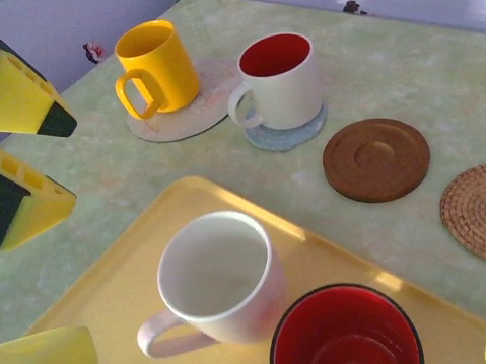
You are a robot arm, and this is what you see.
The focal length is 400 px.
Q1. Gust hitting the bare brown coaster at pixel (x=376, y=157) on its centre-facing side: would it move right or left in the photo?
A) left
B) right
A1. B

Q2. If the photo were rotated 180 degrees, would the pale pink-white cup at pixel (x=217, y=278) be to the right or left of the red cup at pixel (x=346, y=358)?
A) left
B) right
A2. B

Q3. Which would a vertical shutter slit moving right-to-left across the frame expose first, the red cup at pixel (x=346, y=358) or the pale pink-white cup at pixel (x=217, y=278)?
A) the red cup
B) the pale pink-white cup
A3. A

